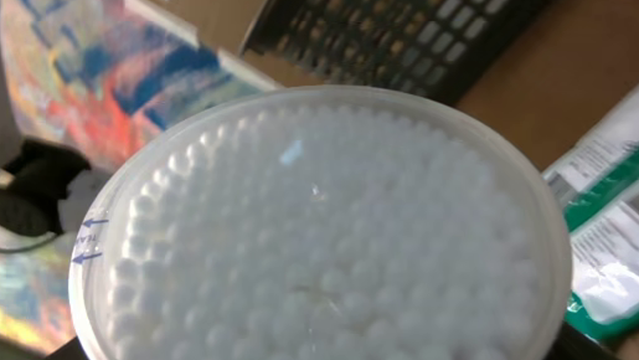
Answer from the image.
Answer this for the image: the spot at pixel [76, 8] closer to the camera than the spot at pixel [581, 322]? Reply YES or NO.
NO
Measure the straight-line distance from the spot at pixel [581, 322] to the spot at pixel [67, 58]. [inches] Tell me briefly.
approx 43 inches
Which is at a greater distance from the camera, the spot at pixel [80, 109] or the spot at pixel [155, 183]? Tell me briefly.
The spot at pixel [80, 109] sits farther back.
